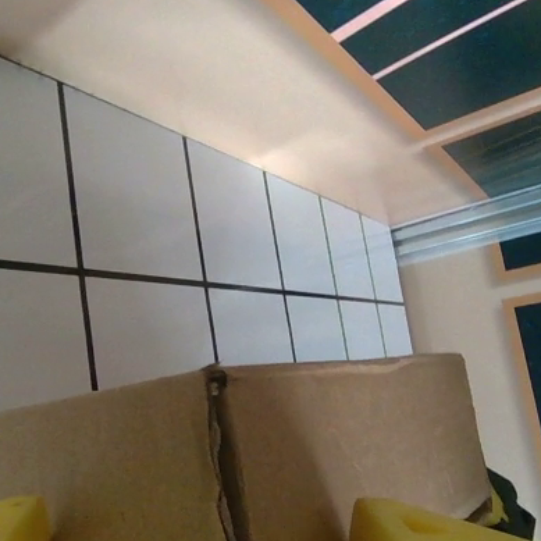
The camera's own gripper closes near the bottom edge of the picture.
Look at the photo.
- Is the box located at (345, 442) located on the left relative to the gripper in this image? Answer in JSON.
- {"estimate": false}
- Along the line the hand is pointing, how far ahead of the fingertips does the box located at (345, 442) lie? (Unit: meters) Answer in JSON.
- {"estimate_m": 0.014}
